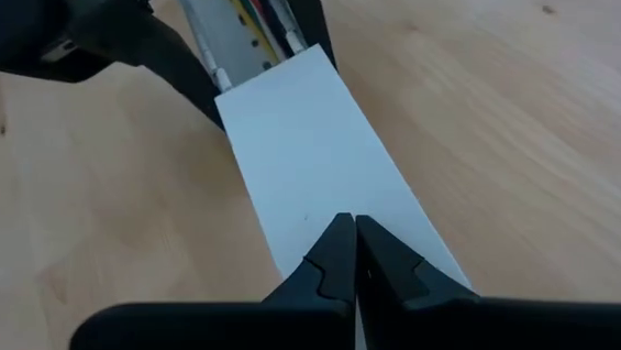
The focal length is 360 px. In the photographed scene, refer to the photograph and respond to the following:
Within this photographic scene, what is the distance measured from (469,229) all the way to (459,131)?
5.7 cm

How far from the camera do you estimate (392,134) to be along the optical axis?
0.689ft

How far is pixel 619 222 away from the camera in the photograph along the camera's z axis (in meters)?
0.158

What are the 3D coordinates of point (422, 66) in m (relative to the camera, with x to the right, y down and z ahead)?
(0.072, -0.069, 0.226)

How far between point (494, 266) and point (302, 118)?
11.2 centimetres

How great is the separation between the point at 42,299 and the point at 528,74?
1.081 ft

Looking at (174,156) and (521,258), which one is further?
(174,156)

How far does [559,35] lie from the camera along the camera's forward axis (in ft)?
0.680

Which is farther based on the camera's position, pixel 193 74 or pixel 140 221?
pixel 140 221

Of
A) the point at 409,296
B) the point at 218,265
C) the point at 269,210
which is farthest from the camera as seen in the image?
the point at 218,265

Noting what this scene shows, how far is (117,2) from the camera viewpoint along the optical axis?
0.148m

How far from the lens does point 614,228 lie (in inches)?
6.20

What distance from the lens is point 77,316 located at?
0.714 feet

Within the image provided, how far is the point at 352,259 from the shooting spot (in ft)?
0.248

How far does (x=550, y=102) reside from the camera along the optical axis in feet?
0.627

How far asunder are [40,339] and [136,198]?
0.099 metres

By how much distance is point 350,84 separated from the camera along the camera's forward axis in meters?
0.235

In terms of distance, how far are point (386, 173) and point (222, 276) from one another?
0.393 feet

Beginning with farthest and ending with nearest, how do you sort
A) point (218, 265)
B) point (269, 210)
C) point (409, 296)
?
point (218, 265)
point (269, 210)
point (409, 296)

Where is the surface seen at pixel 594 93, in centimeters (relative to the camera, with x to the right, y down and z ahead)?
(15.2, -4.4, 18.7)

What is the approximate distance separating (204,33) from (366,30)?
0.124 m

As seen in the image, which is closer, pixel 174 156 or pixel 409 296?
pixel 409 296

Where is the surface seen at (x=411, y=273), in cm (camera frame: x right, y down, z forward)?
(1.9, 1.9, 6.8)
